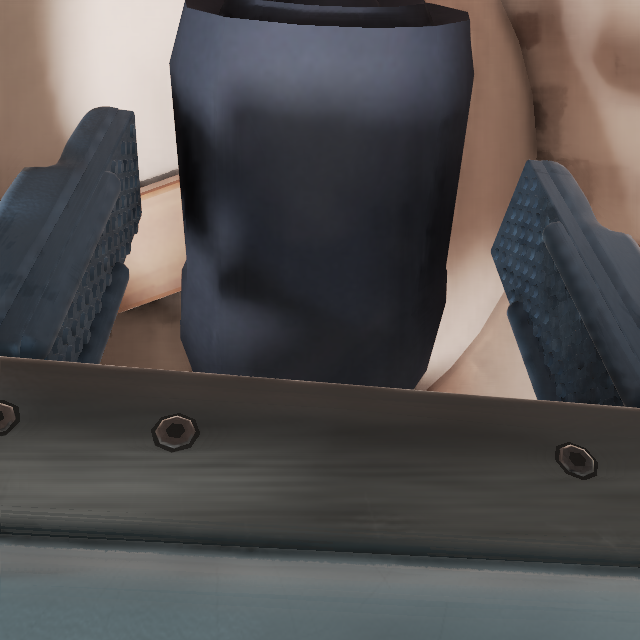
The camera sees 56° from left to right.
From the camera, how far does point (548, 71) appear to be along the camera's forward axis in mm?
202

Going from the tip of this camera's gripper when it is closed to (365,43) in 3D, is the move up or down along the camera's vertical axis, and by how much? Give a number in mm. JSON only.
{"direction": "up", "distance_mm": 21}

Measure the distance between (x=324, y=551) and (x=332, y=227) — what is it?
93 millimetres

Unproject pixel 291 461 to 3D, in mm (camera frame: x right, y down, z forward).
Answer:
(-3, 14, 61)

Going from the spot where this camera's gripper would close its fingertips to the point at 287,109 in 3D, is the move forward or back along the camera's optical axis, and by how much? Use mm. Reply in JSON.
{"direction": "back", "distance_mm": 25}

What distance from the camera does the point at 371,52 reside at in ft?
0.39

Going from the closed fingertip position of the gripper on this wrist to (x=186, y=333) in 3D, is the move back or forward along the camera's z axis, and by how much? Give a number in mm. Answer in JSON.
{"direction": "forward", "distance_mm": 25}

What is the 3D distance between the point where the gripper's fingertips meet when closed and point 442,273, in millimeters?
41

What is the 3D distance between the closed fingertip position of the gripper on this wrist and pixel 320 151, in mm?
20

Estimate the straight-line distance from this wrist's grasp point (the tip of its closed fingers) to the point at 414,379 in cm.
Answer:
6.1

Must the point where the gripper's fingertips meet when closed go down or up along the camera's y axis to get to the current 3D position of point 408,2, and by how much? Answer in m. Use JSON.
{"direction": "up", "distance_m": 0.045}

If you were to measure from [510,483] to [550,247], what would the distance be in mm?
73

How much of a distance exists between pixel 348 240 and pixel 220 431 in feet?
0.28

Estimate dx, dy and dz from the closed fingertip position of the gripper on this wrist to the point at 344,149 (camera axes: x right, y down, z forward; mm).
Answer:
(3, -4, -20)

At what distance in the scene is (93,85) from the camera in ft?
0.64

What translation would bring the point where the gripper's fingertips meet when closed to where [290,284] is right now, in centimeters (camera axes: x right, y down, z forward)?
(-0.9, 2.4, -0.2)

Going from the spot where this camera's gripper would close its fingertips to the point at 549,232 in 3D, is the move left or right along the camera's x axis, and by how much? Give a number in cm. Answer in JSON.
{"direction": "right", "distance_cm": 4.5}

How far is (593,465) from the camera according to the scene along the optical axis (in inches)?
2.60

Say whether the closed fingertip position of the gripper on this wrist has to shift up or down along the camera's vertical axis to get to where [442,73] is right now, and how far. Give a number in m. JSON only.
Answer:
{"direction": "up", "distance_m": 0.019}

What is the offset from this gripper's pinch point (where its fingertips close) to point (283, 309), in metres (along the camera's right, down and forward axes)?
(-0.011, 0.030, 0.002)
